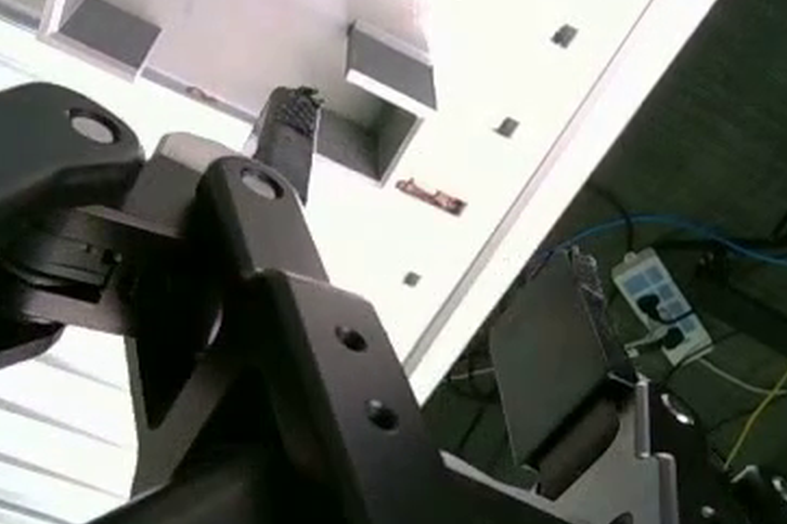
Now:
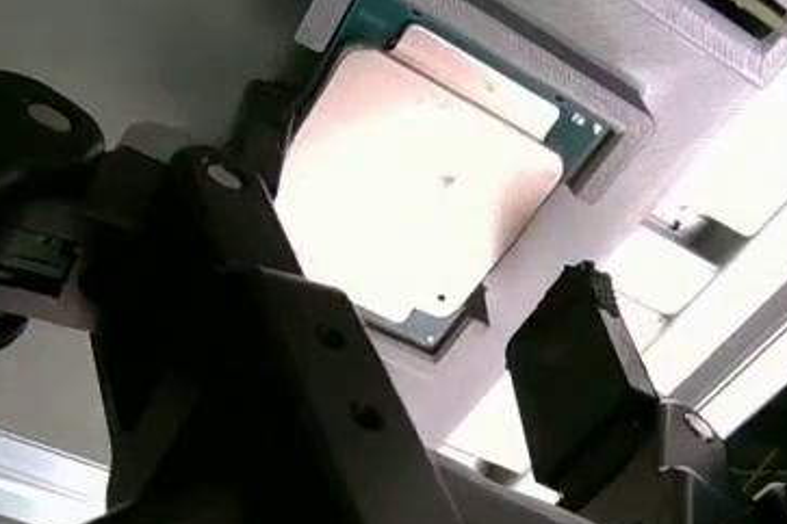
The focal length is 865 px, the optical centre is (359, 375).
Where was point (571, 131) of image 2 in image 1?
out of view
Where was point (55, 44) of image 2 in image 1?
out of view
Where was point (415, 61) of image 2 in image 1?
out of view
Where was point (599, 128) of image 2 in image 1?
out of view
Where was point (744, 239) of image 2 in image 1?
out of view
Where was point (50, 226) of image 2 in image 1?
on the gripper
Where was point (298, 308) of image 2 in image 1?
on the gripper
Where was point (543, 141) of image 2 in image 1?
out of view
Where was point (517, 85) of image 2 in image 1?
out of view
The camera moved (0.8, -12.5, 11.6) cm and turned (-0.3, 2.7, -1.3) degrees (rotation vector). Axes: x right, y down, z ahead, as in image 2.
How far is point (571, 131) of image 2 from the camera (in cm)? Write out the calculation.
Match in image 1: out of view, so can't triangulate
Depth ≈ 14.0 cm
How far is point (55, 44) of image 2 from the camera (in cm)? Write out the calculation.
Match in image 1: out of view, so can't triangulate
Depth ≈ 14.1 cm
